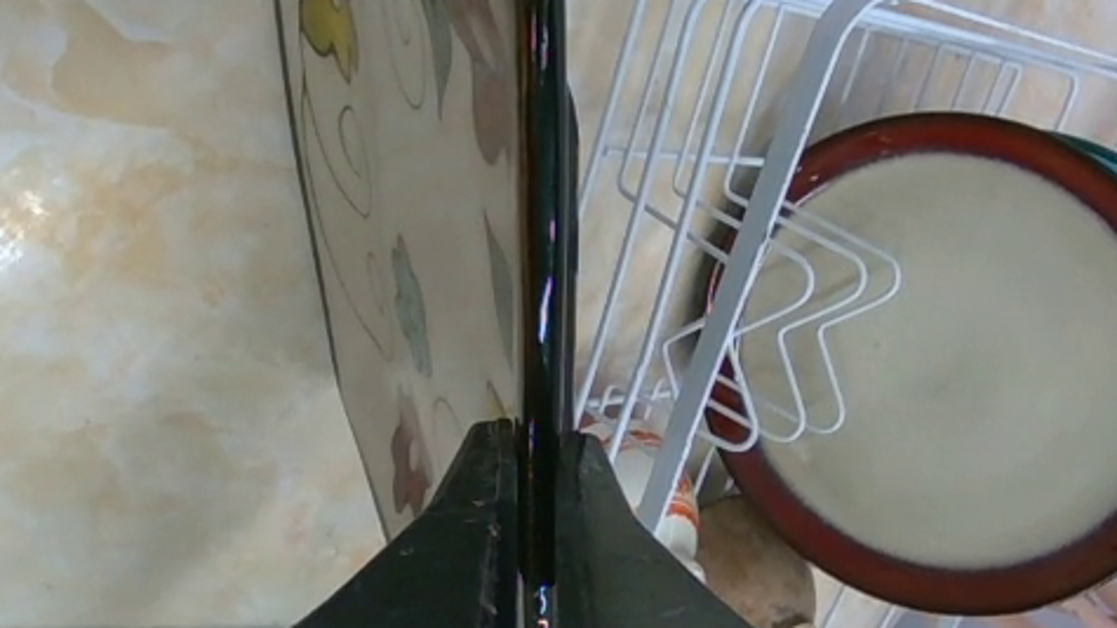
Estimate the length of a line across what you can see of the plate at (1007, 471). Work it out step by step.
Physical span ~ 19.9 cm
Edge pixels: (897, 604), (1063, 144)
Apparent span = sqrt((1063 - 897)**2 + (604 - 144)**2) = 489 px
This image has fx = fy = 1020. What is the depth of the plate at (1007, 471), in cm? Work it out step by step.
Depth = focal length * physical span / apparent span = 1020 * 19.9 / 489 = 41.5 cm
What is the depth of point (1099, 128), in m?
0.651
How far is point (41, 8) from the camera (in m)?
0.258
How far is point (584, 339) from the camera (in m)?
0.445
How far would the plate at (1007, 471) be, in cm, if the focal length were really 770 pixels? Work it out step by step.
Depth = focal length * physical span / apparent span = 770 * 19.9 / 489 = 31.3 cm
